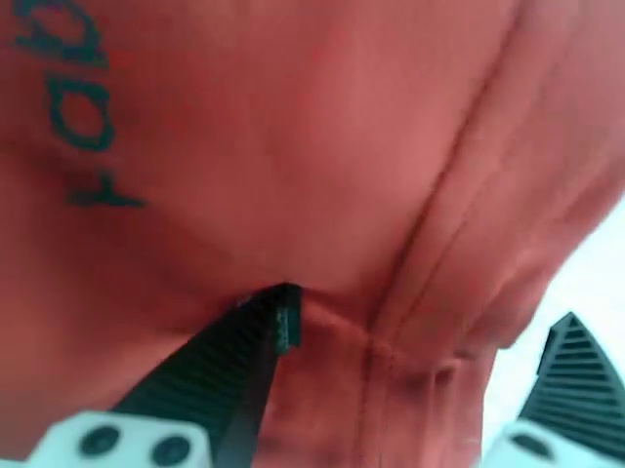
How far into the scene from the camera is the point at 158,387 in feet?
0.279

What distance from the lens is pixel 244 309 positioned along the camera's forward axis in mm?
112

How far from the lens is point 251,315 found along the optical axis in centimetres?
11.1

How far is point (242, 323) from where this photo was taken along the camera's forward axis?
0.351ft

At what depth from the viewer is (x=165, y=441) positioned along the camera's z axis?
7.1 cm

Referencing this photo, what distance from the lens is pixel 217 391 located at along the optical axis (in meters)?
0.086

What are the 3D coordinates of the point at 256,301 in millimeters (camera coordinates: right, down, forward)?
(-17, 18, 117)

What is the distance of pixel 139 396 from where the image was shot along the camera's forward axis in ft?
0.270

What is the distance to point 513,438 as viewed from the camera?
0.076 meters

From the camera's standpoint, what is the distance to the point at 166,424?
73mm
